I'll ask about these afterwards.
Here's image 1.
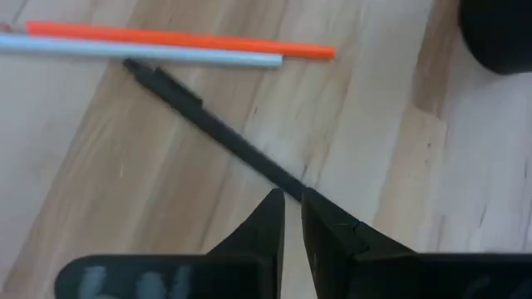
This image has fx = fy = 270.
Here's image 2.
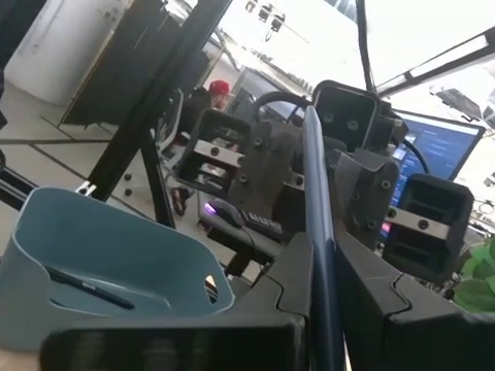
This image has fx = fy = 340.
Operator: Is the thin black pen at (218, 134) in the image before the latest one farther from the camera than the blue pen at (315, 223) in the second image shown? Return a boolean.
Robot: True
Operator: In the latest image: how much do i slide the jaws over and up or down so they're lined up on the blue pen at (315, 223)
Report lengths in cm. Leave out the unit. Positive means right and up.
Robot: -0.2, +0.8
